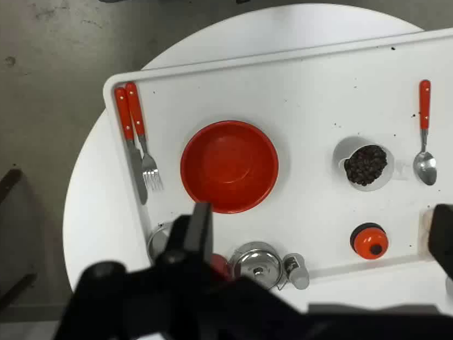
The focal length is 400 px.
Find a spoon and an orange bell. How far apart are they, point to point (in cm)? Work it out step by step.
Spoon: pixel (424, 160), depth ≈ 74.2 cm
Orange bell: pixel (368, 236), depth ≈ 75.9 cm
Gap across the image ≈ 17.5 cm
Depth gap = 75.9 - 74.2 = 1.7 cm
Total distance = √(gap across the image² + depth gap²) = √(17.5² + 1.7²) = 17.6 cm
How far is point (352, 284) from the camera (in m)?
0.823
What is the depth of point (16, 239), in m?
1.616
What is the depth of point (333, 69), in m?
0.683
